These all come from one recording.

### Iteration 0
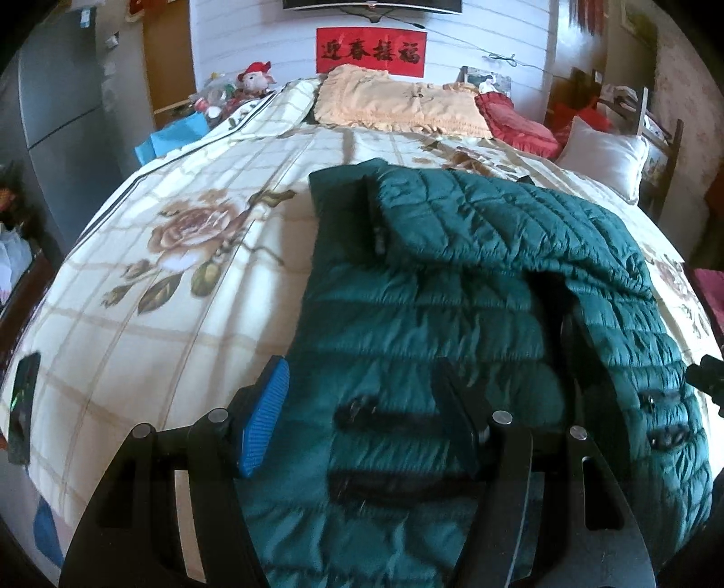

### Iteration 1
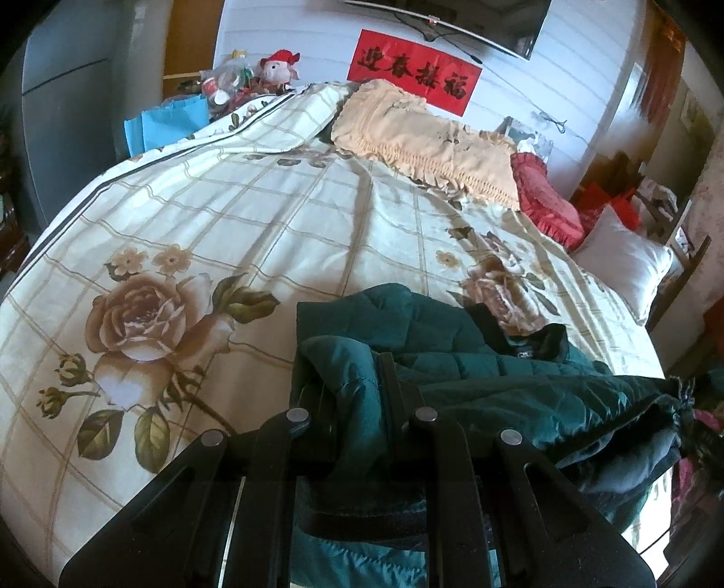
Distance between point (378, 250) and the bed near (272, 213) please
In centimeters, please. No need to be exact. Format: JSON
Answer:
{"estimate_cm": 17}
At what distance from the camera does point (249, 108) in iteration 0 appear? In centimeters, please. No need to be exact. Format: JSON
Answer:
{"estimate_cm": 78}
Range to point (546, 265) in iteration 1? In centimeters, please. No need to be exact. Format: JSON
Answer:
{"estimate_cm": 50}
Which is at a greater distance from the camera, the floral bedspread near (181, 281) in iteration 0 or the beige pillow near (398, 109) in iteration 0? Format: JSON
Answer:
{"estimate": "beige pillow"}
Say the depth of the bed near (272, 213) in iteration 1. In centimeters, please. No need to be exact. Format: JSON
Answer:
{"estimate_cm": 39}
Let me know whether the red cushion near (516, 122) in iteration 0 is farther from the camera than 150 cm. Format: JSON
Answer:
{"estimate": false}
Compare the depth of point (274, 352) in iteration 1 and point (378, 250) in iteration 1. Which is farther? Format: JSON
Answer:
{"estimate": "point (378, 250) in iteration 1"}
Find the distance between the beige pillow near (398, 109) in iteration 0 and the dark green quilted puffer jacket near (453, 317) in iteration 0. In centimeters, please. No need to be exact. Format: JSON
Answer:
{"estimate_cm": 92}
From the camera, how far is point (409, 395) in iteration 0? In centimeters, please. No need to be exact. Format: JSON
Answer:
{"estimate_cm": 16}
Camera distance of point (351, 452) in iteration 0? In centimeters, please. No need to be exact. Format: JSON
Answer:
{"estimate_cm": 14}
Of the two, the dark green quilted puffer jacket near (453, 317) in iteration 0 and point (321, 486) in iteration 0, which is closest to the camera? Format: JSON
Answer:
{"estimate": "point (321, 486) in iteration 0"}
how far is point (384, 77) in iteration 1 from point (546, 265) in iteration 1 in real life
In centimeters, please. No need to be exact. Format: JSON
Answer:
{"estimate_cm": 91}
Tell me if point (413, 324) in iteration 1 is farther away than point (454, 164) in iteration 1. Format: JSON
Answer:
{"estimate": false}
